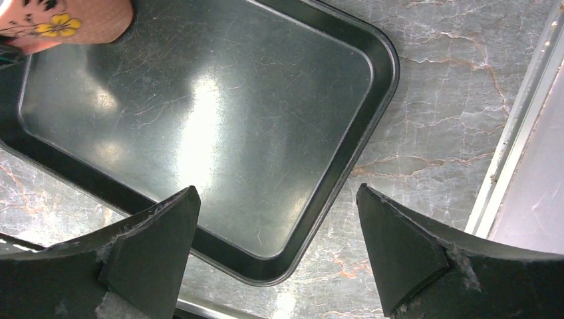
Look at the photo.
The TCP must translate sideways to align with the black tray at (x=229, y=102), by 0.044 m left.
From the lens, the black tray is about 0.258 m away.
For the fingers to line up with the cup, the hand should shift 0.155 m left.
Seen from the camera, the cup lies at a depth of 0.187 m.
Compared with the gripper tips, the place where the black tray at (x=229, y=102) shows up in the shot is higher.
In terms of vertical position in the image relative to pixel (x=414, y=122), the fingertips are further down.
